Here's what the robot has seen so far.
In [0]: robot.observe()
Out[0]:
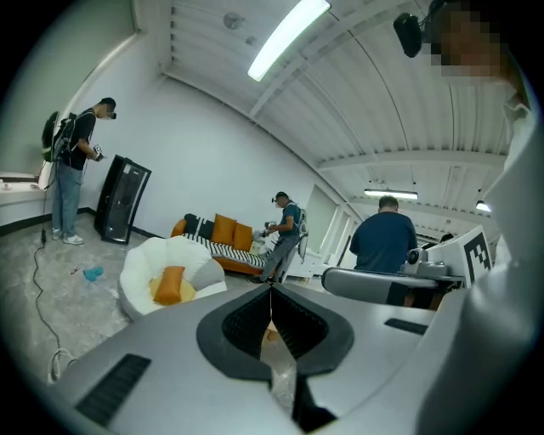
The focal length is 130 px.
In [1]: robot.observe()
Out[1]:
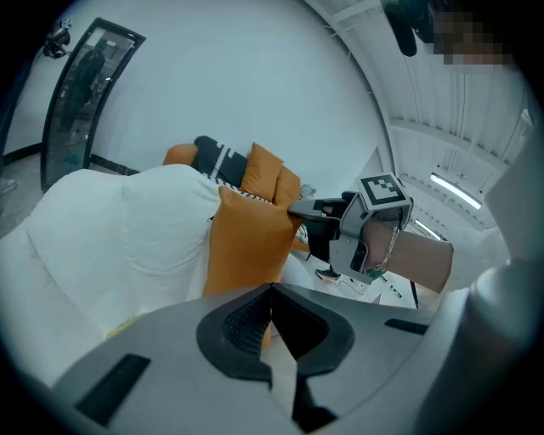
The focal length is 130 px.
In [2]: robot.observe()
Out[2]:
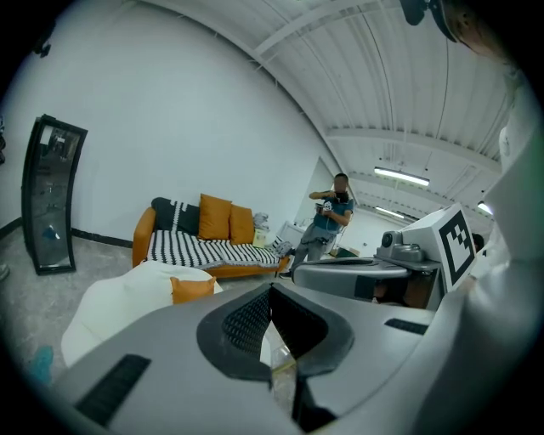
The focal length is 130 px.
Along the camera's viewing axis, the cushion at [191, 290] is 1.3 feet out.
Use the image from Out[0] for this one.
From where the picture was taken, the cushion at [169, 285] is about 2.4 feet away.
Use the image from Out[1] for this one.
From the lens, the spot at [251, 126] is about 3.6 feet away.
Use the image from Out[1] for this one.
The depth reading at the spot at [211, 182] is 1.0 feet.
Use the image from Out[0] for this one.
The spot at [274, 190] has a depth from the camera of 8.9 feet.
